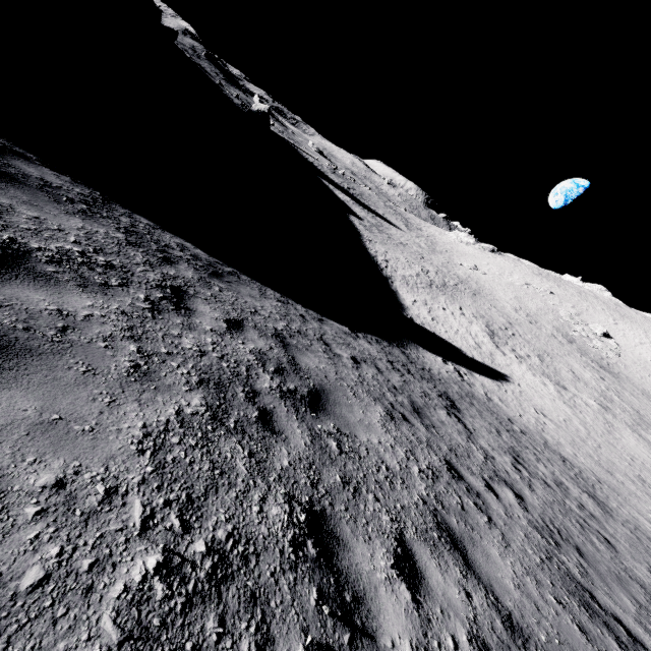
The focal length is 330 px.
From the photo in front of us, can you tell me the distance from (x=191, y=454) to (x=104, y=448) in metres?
0.64

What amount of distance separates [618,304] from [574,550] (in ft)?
252

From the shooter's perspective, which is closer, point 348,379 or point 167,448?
point 167,448

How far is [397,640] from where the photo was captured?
239 cm

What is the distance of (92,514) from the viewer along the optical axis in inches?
72.9

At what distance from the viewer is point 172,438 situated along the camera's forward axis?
2668 mm

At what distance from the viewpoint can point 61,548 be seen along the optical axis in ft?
5.38

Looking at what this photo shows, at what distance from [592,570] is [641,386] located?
4854 cm

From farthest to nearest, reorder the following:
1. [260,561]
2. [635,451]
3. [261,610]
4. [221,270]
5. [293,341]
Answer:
[635,451]
[221,270]
[293,341]
[260,561]
[261,610]

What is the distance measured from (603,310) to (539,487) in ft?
212

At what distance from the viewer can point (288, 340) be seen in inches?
267

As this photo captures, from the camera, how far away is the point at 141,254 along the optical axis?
566 cm

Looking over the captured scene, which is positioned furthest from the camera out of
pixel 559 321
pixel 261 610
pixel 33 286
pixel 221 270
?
pixel 559 321

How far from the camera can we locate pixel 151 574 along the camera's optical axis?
5.87 feet

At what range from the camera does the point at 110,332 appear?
3.32 meters

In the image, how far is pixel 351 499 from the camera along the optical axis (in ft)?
11.5

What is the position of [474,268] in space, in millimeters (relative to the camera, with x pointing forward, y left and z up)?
(60625, -27755, 10704)

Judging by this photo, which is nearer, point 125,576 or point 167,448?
point 125,576

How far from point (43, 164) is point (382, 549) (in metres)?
8.44

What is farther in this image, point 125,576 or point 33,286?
point 33,286

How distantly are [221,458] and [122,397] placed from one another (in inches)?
38.1

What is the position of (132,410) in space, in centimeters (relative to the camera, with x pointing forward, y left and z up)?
(266, 157, -69)

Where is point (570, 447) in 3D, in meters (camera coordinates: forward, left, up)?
(16.09, -12.10, -6.01)
